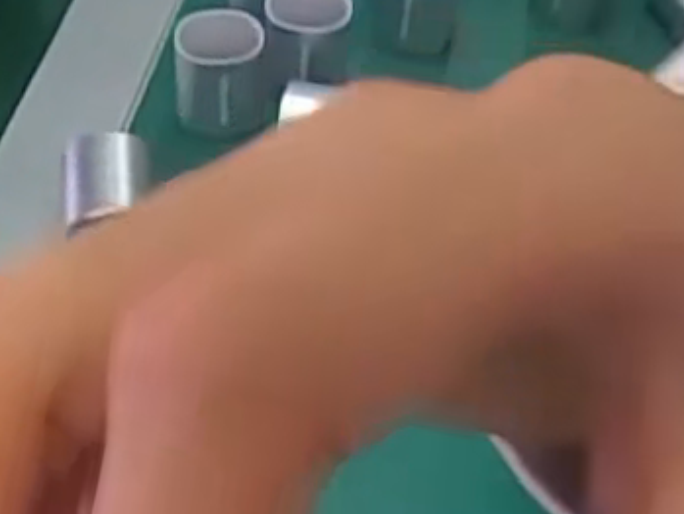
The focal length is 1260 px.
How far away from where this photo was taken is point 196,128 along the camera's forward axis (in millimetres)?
438

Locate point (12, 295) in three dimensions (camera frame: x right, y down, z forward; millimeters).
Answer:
(-30, 3, 112)

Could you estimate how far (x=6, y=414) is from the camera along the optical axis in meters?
0.109

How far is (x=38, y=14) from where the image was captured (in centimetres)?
54.2

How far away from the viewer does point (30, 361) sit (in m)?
0.110

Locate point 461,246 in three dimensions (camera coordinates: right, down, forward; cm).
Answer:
(0.9, -0.1, 9.9)

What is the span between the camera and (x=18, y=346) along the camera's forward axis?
0.361 feet

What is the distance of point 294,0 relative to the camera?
1.437 ft

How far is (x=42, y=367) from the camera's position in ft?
0.361

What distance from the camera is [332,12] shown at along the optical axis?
17.24 inches

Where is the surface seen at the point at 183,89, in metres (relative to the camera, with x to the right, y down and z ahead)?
(-0.055, -0.058, 0.429)

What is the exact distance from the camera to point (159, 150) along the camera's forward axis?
1.459 ft
